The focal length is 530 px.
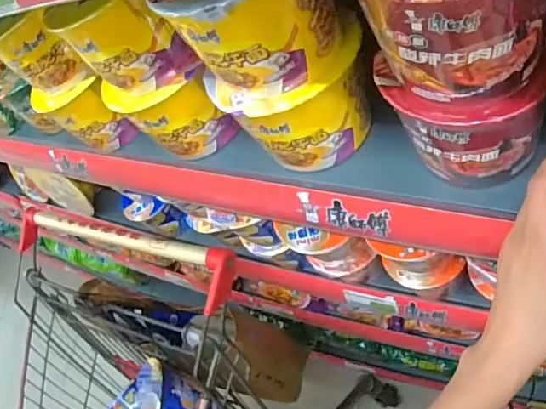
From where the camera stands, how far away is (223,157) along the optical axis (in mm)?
523

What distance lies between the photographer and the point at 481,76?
0.941 feet

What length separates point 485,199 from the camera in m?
0.390

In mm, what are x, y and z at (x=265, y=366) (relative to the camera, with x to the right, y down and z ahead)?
(-24, 291, 929)

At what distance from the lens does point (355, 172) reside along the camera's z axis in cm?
45.2

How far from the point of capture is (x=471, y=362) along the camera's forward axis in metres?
0.320

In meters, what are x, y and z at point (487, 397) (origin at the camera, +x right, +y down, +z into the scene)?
(0.131, 0.126, 0.301)

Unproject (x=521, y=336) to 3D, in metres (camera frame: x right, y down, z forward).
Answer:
(0.149, 0.083, 0.290)

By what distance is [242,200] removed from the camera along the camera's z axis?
0.515 metres

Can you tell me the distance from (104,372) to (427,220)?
85.7cm

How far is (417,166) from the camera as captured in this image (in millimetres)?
432

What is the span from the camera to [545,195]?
0.299 m

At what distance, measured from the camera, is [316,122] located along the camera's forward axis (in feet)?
1.348
